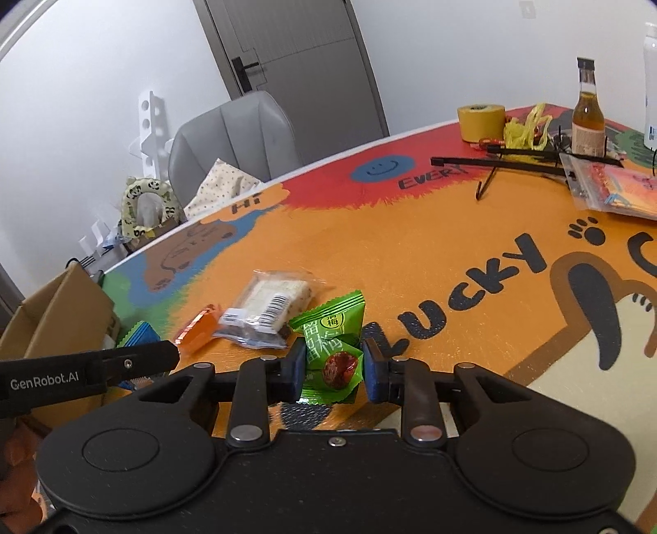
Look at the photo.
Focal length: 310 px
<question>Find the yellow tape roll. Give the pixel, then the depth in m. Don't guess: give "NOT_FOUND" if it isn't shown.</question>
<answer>(481,121), 0.390 metres</answer>
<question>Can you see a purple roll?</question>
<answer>No</answer>
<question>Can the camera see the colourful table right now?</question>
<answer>Yes</answer>
